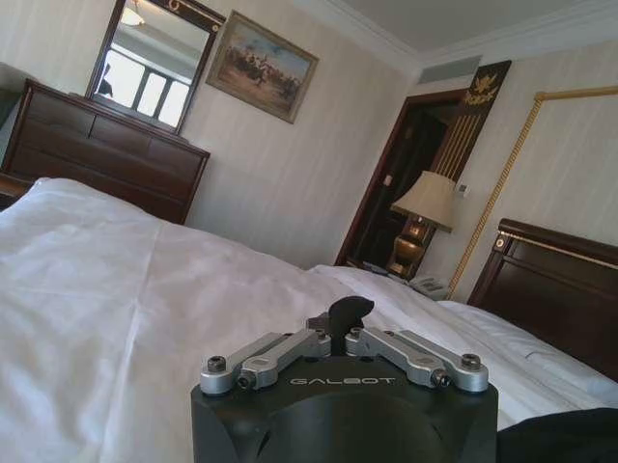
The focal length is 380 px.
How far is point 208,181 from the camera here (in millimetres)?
3225

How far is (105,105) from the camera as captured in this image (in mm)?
2784

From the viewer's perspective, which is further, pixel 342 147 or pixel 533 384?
pixel 342 147

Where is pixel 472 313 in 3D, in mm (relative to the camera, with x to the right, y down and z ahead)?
(743, 356, 1754)

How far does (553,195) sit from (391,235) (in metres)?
1.80

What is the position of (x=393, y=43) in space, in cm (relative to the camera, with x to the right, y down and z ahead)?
(74.9, -176.5, 346.5)

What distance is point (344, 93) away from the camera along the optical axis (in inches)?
135.62

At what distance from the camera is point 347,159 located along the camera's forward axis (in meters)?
3.61

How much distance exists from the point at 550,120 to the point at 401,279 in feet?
4.18

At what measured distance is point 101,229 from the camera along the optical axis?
91.0cm

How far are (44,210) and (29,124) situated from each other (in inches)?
74.63

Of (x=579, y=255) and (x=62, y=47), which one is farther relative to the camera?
(x=62, y=47)

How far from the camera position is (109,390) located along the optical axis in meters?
0.41

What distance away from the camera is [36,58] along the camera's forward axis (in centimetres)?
261.5

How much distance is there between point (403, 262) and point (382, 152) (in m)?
1.52

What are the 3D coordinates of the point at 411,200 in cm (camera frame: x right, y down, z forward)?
(64.5, -23.6, 245.0)

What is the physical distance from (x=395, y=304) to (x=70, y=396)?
1.06 metres

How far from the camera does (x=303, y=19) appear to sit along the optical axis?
316.5cm

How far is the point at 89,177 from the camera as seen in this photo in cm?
249.8

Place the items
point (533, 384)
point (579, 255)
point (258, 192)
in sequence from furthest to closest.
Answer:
point (258, 192), point (579, 255), point (533, 384)

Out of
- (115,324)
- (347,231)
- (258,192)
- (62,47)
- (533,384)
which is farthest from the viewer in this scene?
(347,231)

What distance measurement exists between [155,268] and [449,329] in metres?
0.84
